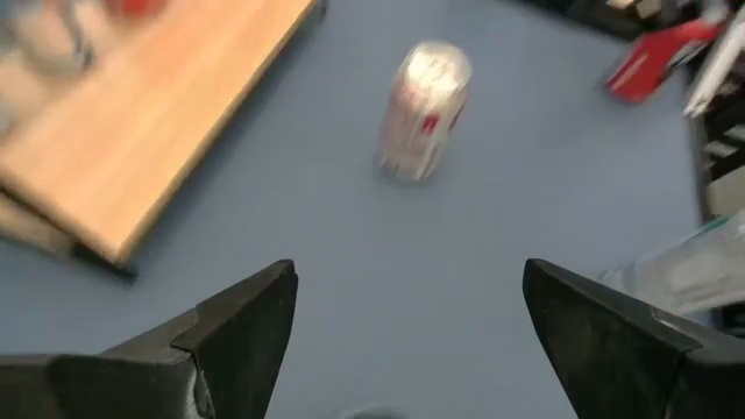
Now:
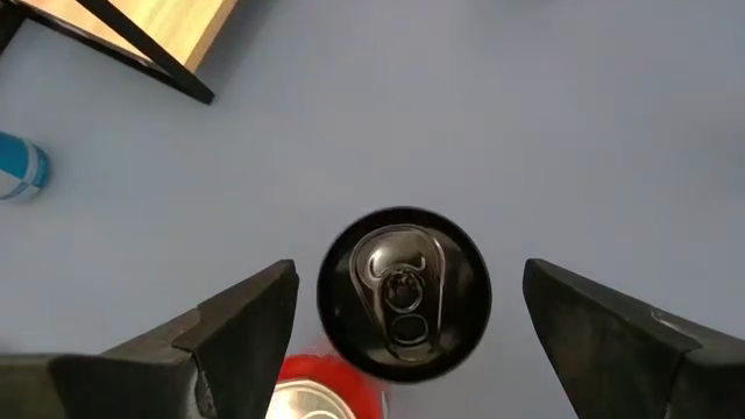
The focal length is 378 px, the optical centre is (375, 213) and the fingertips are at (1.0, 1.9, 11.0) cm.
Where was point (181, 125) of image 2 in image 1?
[100, 307]
